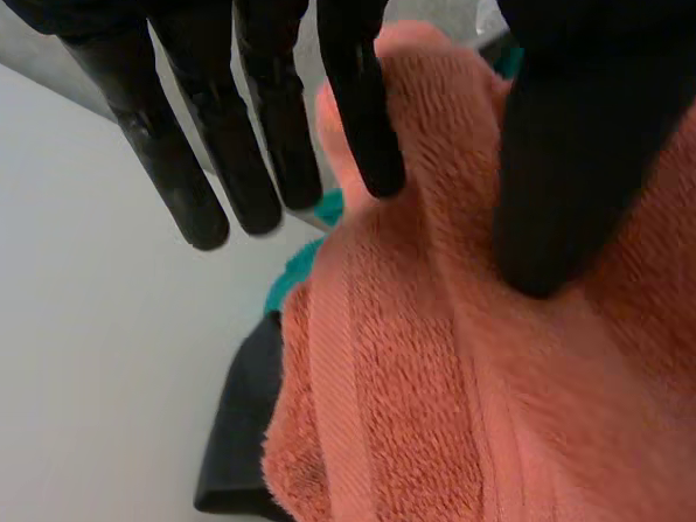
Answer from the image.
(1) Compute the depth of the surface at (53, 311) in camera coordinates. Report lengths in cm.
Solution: Roughly 38.1 cm.
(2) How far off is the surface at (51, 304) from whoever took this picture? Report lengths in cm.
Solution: Roughly 38.3 cm.
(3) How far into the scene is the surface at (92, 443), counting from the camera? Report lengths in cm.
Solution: Roughly 34.3 cm.
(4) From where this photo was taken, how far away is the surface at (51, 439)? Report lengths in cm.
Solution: Roughly 33.3 cm.
